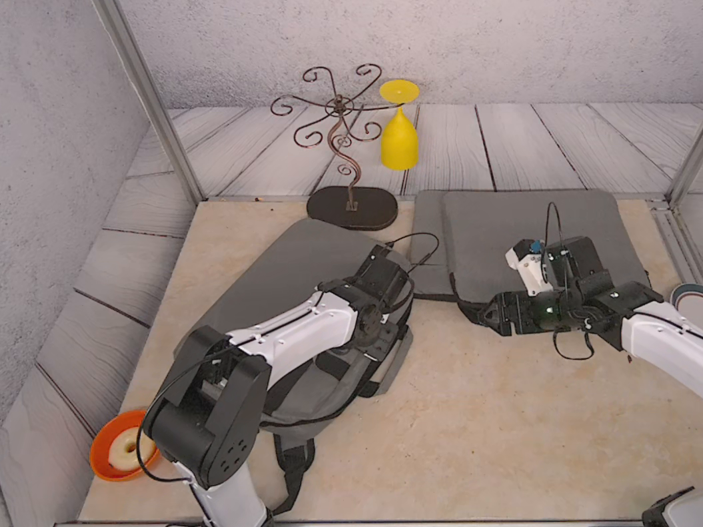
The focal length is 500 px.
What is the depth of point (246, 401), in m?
0.465
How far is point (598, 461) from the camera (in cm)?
83.9
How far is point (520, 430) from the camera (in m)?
0.874
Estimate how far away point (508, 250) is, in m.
0.818
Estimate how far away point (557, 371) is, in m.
0.944
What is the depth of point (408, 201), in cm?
123.3
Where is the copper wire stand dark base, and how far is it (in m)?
(350, 207), 1.191 m
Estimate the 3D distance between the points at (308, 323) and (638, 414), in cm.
63.9
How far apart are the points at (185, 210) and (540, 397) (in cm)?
91.9
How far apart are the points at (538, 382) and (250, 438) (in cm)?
59.3
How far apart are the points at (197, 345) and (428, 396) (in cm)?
51.5
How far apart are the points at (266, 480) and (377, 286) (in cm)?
37.0
